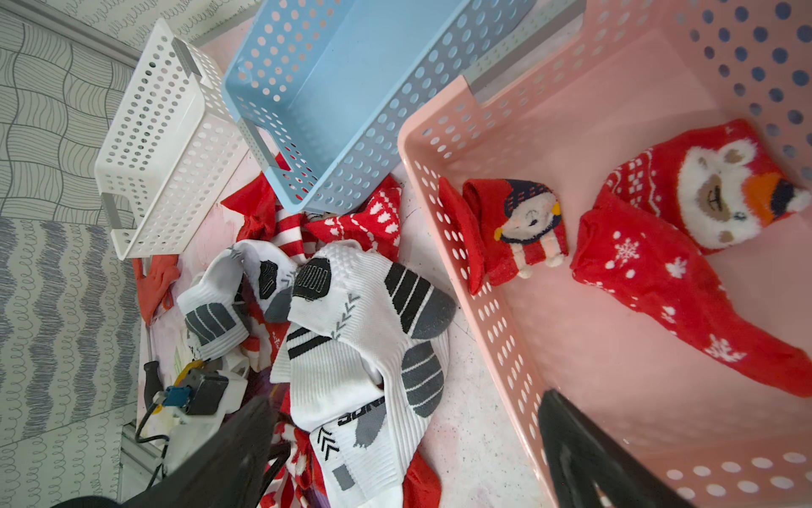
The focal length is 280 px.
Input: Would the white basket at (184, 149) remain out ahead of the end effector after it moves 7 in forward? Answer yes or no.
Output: yes
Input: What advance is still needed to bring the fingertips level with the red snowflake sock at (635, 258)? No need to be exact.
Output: 4 in
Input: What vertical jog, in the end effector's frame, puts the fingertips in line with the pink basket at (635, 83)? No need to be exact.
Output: up by 4 in
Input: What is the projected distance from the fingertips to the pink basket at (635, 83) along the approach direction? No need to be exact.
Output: 7 in
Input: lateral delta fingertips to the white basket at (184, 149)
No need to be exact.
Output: left by 11 in
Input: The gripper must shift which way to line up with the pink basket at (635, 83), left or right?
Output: right
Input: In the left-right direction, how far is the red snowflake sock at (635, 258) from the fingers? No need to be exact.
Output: right by 6 in
